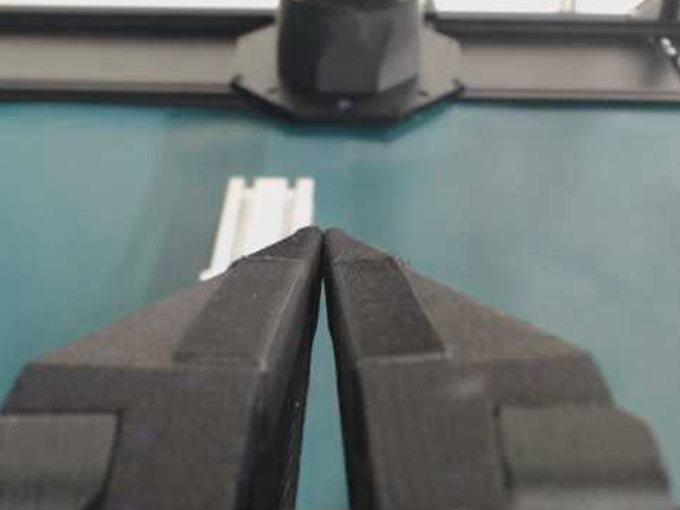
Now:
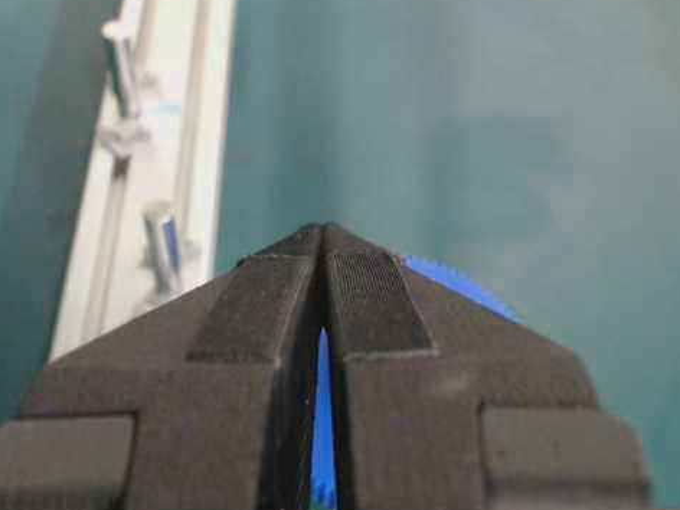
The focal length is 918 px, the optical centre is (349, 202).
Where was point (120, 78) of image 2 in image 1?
hidden
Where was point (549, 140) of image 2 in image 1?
[600, 373]
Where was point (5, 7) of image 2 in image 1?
[109, 264]
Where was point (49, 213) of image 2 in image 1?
hidden
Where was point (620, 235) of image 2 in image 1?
[674, 460]
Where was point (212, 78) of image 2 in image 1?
hidden
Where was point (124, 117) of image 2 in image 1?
hidden
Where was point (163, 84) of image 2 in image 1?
hidden
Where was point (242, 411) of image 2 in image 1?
on the gripper
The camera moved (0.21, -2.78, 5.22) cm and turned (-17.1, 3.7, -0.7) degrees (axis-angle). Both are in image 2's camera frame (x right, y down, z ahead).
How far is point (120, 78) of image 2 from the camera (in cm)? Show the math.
Same point in image 1: hidden, so can't triangulate
Depth ≈ 44.9 cm
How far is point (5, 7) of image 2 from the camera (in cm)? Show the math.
Same point in image 1: (109, 264)
Lens distortion: small
Without the rotation = (109, 264) rotated by (17.1, -3.7, 0.7) degrees = (38, -19)
Parallax in x = 38 - 5 = 33 px
Pixels from centre = 38 - 349 = -311 px
Depth = (focal length * move right - pixels from centre * move ahead) / parallax = (918 * 0.21 - (-311) * 5.22) / 33 = (192.78 - (-1623.42)) / 33 = 1816.2 / 33 = 55.0 cm
